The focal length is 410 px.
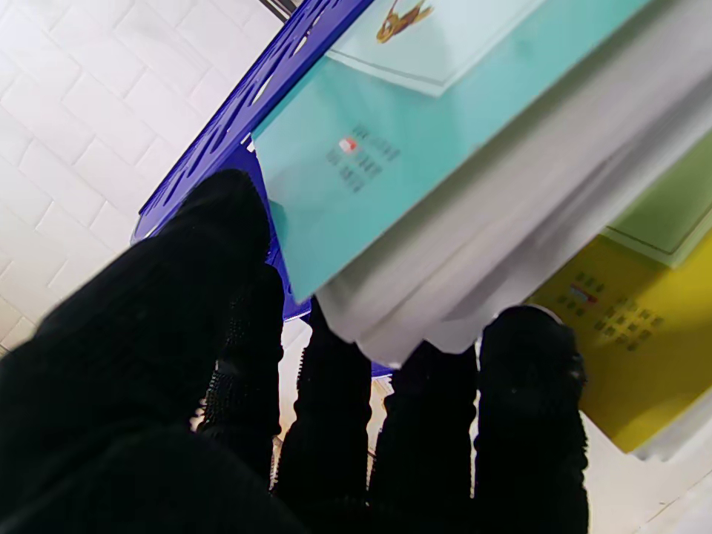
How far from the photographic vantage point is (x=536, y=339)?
0.088 metres

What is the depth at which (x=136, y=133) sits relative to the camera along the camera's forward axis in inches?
19.61

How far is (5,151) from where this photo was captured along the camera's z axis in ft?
1.636

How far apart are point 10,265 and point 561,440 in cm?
67.7

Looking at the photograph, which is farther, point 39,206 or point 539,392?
point 39,206

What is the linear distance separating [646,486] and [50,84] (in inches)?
40.05

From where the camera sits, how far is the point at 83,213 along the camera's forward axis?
0.513 metres

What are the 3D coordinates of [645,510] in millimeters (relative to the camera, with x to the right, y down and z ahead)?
(454, 382, 642)

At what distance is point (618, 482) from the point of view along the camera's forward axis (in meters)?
0.637

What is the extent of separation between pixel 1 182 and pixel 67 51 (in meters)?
0.192

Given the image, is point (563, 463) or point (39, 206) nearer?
point (563, 463)

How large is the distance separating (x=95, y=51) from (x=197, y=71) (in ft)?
0.423

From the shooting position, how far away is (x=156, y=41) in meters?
0.482

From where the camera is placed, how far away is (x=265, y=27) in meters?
0.482

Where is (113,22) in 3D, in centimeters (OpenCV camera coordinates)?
(-29.4, -29.5, 47.8)

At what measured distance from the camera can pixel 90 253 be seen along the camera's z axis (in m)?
0.522

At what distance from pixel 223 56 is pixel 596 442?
0.755 meters

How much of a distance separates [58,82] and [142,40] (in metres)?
0.121

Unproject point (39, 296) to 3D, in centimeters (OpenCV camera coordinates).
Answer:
(-43.7, 4.0, 53.0)

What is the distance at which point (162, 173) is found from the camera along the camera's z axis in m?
0.507
